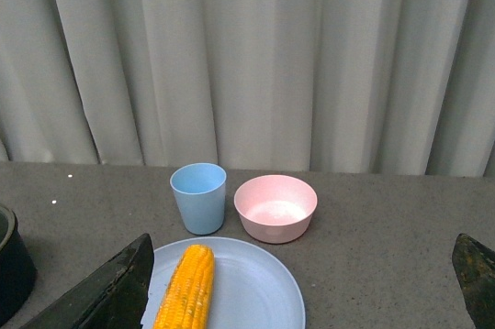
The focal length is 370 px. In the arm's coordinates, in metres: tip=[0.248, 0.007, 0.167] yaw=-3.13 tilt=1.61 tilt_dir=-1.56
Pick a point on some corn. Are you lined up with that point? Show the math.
Corn: pixel (181, 308)
Spot straight below the gripper: below the image
Gap right in the image ≈ -0.099 m
Gap up in the image ≈ 0.174 m
Image right, in the arm's axes = (cos(yaw), sin(yaw)) = (cos(-3.13), sin(-3.13)) = (-1.000, -0.012)
Image up, in the arm's axes = (-sin(yaw), cos(yaw)) = (0.012, -1.000)
Move = gap right * image right + gap up * image up = -0.099 * (-1.000, -0.012) + 0.174 * (0.012, -1.000) = (0.101, -0.173) m
New position = tip + move = (0.248, 0.007) + (0.101, -0.173) = (0.349, -0.166) m
Length of the move = sqrt(0.101^2 + (-0.173)^2) = 0.200 m
Lined up (within 0.02 m)? 0.200 >= 0.02, so no
